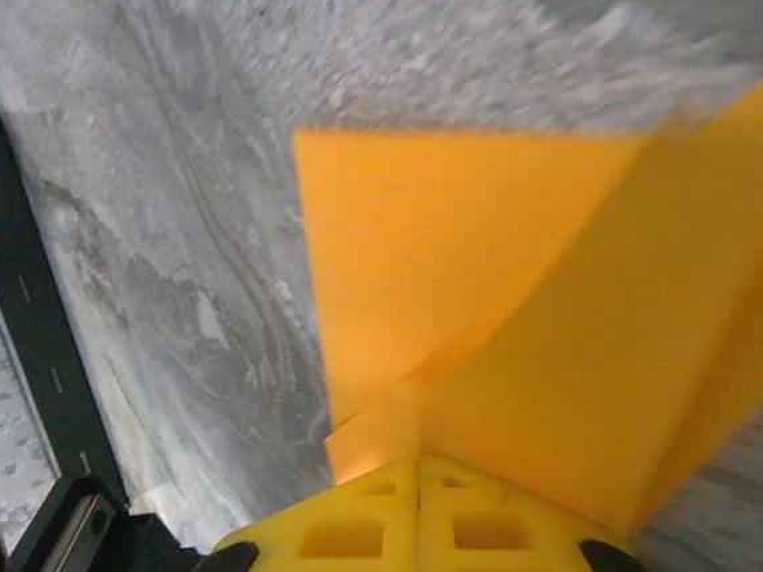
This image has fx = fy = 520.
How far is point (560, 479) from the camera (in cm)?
7.0
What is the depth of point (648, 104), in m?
0.049
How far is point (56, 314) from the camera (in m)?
0.423
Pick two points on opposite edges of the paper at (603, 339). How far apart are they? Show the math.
Actual size ≈ 4.7 cm
Opposite edges: (563, 136), (640, 524)
Size in the image = √((640 - 563)² + (524 - 136)²) = 396 px
